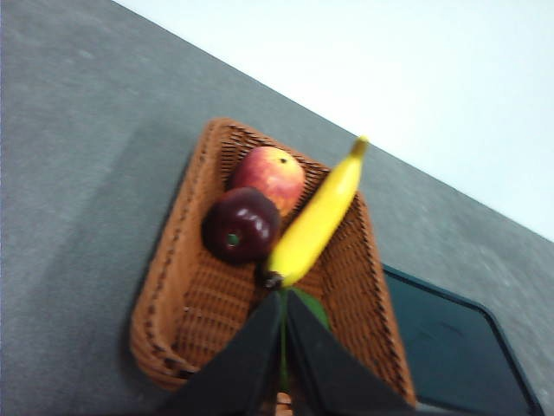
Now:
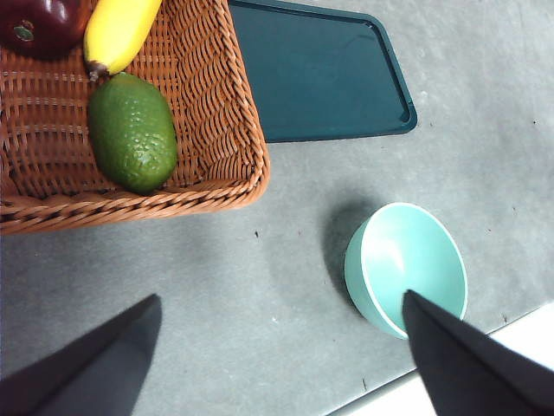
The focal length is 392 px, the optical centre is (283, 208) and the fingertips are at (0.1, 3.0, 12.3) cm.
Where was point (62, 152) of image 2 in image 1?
[220, 342]
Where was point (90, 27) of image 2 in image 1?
[278, 246]
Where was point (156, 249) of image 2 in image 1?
out of view
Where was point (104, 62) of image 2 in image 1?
[282, 274]
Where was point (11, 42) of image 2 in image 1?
[215, 245]
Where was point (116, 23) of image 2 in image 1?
[297, 250]
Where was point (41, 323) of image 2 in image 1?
out of view
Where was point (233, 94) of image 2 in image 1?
[381, 330]
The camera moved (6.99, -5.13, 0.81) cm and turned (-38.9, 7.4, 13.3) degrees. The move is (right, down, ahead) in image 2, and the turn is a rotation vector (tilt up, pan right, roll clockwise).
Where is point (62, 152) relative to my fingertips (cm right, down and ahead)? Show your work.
Match in image 1: (220, 342)
Lens distortion: small
Corrected for the turn = (220, 342) rotated by (38.9, -7.4, -13.3) degrees = (167, 85)
Disparity in x = 167 − 62 = 105 px
Pixels from centre = 167 − 283 = -116 px
Depth = (focal length × move right − pixels from centre × move ahead) / disparity = (392 × 6.99 − (-116) × 0.81) / 105 = (2740.08 − (-93.96)) / 105 = 2834.04 / 105 = 27.0 cm
Right of the camera = (x − centre x) × depth / focal length = (62 − 283) × 27.0 / 392 = -15.2 cm
Down from the camera = (y − centre y) × depth / focal length = (152 − 208) × 27.0 / 392 = -3.9 cm
Offset = (right, down, depth) − fingertips = (-15.2, -3.9, 27.0) − (0.1, 3.0, 12.3) = (-15.3, -6.9, 14.7) cm
Is that point where the fingertips would close? no
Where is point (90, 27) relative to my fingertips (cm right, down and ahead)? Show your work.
Match in image 1: (278, 246)
Lens distortion: small
Corrected for the turn = (278, 246) rotated by (38.9, -7.4, -13.3) degrees = (194, -41)
Disparity in x = 194 − 90 = 104 px
Pixels from centre = 194 − 283 = -89 px
Depth = (focal length × move right − pixels from centre × move ahead) / disparity = (392 × 6.99 − (-89) × 0.81) / 104 = (2740.08 − (-72.09)) / 104 = 2812.17 / 104 = 27.0 cm
Right of the camera = (x − centre x) × depth / focal length = (90 − 283) × 27.0 / 392 = -13.3 cm
Down from the camera = (y − centre y) × depth / focal length = (27 − 208) × 27.0 / 392 = -12.5 cm
Offset = (right, down, depth) − fingertips = (-13.3, -12.5, 27.0) − (0.1, 3.0, 12.3) = (-13.4, -15.5, 14.7) cm
Is that point where the fingertips would close? no
